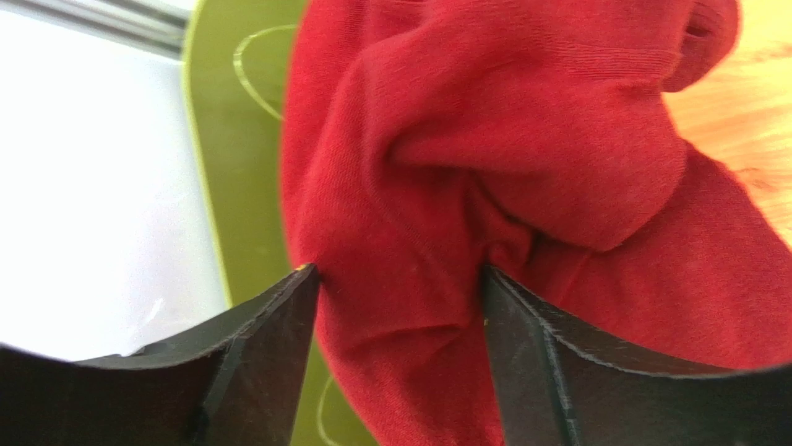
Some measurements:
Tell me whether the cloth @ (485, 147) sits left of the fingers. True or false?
False.
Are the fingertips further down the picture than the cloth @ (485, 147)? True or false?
True.
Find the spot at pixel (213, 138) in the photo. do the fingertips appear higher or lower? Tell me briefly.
The fingertips are lower in the photo.
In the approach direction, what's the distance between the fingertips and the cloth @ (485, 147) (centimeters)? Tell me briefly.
The approach depth from the fingertips to the cloth @ (485, 147) is about 1.4 centimeters.
